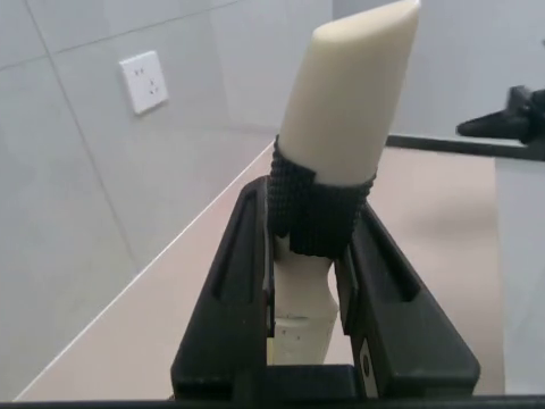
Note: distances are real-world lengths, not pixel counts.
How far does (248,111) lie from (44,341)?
699 mm

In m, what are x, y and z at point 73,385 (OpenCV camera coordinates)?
(-0.285, 0.259, 0.520)

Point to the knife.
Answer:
[348,92]

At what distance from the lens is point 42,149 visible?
0.500 m

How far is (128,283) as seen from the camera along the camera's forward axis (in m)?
0.685

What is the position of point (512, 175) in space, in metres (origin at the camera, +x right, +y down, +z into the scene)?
(1.327, -0.161, 2.028)

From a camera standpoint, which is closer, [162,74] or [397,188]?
[162,74]

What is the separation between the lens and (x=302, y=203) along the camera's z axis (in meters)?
0.079

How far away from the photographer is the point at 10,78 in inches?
17.74

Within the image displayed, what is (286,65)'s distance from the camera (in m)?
1.179

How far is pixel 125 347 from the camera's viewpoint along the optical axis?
1.865ft

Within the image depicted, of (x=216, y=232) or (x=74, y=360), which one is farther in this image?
(x=216, y=232)

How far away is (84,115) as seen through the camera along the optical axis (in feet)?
1.801

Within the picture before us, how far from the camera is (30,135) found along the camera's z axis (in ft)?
1.579

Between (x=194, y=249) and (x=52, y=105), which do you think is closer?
(x=52, y=105)

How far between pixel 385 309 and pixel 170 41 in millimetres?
733

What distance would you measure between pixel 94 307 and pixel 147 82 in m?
0.399

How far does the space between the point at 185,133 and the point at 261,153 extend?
37.2 cm
